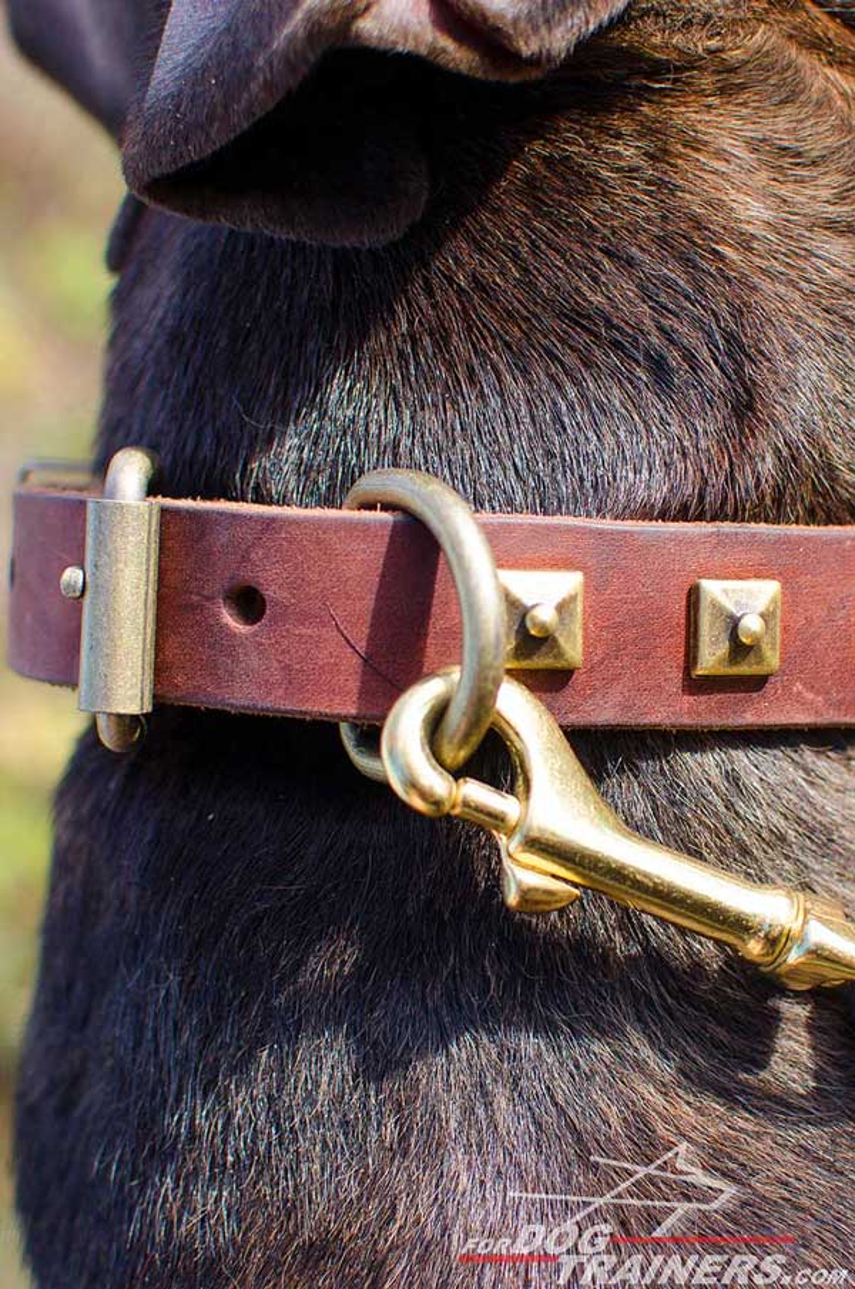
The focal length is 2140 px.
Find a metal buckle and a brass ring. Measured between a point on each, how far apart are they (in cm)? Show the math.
Metal buckle: at (117, 598), depth ≈ 32.7 cm
Brass ring: at (470, 598), depth ≈ 29.7 cm
Gap across the image ≈ 5.3 cm
Depth gap = 32.7 − 29.7 = 3.0 cm
Distance = √(gap across the image² + depth gap²) = √(5.3² + 3.0²) = 6.1 cm
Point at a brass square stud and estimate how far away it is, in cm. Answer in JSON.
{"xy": [736, 628], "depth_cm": 32.1}
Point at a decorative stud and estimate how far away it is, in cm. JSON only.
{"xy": [543, 618], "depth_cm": 31.3}
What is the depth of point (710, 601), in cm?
32.1
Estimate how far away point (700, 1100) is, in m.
0.330
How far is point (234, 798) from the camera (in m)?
0.347
